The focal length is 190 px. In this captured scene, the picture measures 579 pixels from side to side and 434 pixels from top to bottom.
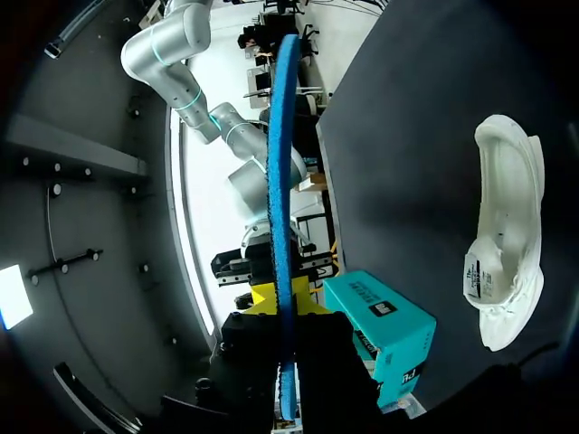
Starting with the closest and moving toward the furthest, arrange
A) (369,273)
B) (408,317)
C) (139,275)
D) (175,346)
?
(408,317)
(369,273)
(139,275)
(175,346)

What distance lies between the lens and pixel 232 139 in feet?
1.37

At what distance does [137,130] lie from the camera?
2452 millimetres

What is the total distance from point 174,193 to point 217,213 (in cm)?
83.5

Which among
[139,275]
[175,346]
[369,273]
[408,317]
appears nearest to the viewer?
[408,317]

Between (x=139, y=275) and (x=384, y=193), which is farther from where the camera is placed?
(x=139, y=275)

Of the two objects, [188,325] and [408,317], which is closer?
[408,317]

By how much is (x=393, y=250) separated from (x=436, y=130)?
320mm

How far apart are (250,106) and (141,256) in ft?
10.74

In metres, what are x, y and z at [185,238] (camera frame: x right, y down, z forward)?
(-1.690, 0.272, 2.814)

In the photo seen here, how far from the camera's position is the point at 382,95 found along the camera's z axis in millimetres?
342

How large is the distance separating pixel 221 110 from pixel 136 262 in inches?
122.15

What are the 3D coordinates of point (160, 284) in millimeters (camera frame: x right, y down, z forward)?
(-2240, 1103, 2692)

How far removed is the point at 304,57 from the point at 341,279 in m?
3.76

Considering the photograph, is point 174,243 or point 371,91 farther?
point 174,243

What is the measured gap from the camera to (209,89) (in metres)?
2.89

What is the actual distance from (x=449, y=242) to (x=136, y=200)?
12.356 feet

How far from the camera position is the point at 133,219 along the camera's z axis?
2.44 metres

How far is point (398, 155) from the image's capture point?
359 millimetres

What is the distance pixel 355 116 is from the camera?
1.640 feet

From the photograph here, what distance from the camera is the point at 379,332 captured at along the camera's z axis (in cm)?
30.5

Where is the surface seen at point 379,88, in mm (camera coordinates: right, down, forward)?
(221, -323, 339)

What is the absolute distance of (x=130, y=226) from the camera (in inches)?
92.42
